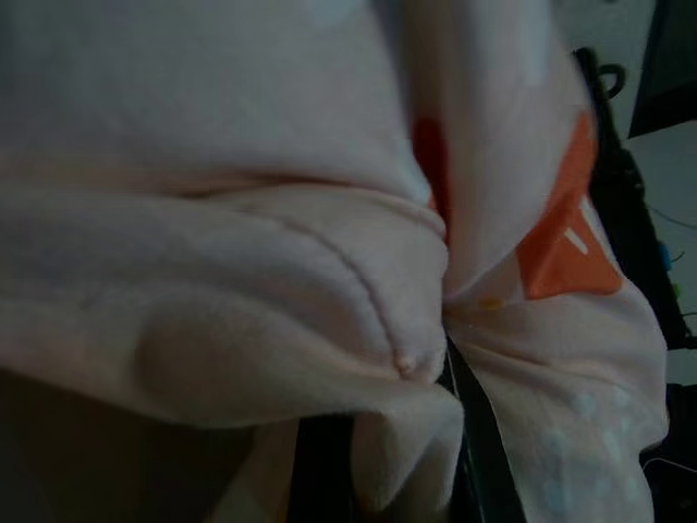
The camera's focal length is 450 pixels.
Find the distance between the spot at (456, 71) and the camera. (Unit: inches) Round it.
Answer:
About 3 inches from the camera.
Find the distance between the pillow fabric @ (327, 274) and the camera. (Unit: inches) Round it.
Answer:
About 2 inches from the camera.
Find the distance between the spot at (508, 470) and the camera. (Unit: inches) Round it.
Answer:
About 3 inches from the camera.
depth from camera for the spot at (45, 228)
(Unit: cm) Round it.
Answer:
Around 6 centimetres.
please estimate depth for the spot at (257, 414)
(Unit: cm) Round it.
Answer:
Its depth is about 6 centimetres.
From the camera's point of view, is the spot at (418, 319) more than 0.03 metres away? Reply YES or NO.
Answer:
YES.
